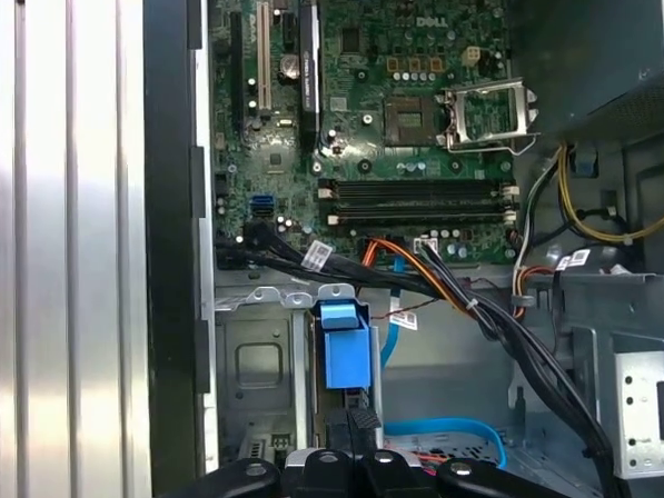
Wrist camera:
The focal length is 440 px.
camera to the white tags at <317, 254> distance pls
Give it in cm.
27.8 centimetres
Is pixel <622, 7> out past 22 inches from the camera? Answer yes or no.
no
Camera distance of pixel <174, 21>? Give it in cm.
19.0 centimetres
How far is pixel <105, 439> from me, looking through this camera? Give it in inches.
13.3 inches
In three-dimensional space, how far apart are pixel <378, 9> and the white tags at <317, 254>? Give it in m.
0.226 metres
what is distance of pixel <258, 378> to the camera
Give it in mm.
351 millimetres
